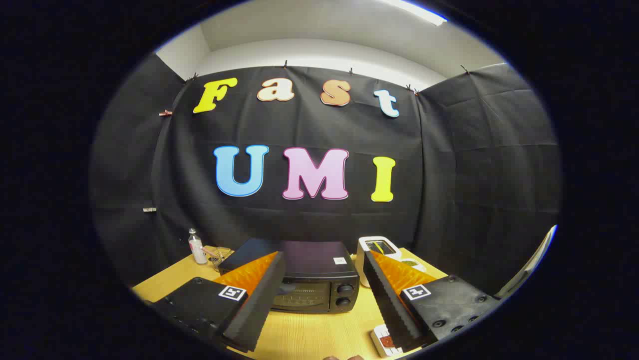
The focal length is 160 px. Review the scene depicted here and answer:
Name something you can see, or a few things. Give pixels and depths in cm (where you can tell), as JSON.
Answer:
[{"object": "small clear bottle", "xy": [196, 247]}, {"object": "small white tray", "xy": [384, 343]}, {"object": "toaster oven", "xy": [312, 280], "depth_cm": 28.9}, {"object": "pale wooden table", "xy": [319, 335]}, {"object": "white dish", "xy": [411, 263]}, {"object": "little wire basket", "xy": [219, 255]}]

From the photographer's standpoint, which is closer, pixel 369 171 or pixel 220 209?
pixel 220 209

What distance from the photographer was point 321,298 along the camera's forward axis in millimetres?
294

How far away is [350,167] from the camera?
945 mm

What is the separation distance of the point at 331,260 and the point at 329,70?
134.6 centimetres

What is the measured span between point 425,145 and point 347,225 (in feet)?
2.891

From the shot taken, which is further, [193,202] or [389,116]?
[389,116]

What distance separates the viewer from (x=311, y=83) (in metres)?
0.909

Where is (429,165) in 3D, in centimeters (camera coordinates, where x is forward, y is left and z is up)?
(100.0, -75.9, 17.7)

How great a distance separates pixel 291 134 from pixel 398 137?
0.731m

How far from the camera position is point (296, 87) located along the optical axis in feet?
2.904

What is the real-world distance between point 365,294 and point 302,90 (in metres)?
1.259

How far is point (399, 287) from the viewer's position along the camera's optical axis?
7.4cm

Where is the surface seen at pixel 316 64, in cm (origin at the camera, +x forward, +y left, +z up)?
(93.7, 6.1, 110.8)

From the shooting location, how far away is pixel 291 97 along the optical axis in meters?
0.886

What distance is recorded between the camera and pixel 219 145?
800 mm

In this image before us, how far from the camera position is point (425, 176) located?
103.0cm

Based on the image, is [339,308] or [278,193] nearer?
[339,308]
